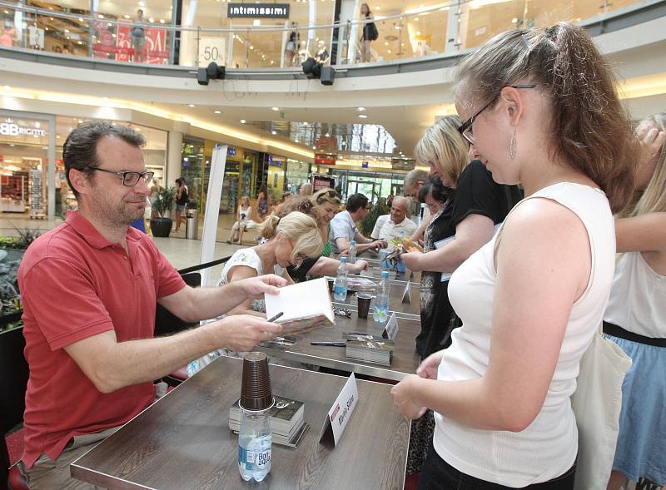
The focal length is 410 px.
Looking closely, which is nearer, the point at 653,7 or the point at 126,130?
the point at 126,130

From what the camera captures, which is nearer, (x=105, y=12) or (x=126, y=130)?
(x=126, y=130)

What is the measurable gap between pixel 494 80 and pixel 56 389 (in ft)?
5.06

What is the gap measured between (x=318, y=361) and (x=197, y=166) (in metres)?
14.2

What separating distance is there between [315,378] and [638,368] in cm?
115

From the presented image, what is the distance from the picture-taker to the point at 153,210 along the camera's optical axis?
11.3 metres

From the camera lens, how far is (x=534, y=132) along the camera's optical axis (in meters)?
0.76

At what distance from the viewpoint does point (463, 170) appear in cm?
178

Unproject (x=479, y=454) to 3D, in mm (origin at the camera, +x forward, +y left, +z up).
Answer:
(847, -305, -439)

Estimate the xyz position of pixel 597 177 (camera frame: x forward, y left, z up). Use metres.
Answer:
(0.78, -0.51, 0.13)

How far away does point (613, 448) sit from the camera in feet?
3.14

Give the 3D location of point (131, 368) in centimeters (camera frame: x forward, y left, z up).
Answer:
(124, 62, -38)

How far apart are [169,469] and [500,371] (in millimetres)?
872

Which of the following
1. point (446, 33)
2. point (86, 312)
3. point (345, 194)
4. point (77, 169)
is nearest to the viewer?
point (86, 312)

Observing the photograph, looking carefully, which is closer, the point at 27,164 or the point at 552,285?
the point at 552,285

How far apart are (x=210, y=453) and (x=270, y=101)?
9690mm

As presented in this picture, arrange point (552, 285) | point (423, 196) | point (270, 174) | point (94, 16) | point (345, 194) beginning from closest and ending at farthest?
point (552, 285), point (423, 196), point (94, 16), point (270, 174), point (345, 194)

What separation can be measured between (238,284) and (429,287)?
3.00 ft

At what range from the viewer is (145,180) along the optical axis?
175 cm

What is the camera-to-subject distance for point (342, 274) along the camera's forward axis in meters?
3.09

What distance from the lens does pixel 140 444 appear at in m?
1.14

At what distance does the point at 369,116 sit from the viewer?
10.3m

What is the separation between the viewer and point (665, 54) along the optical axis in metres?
5.20
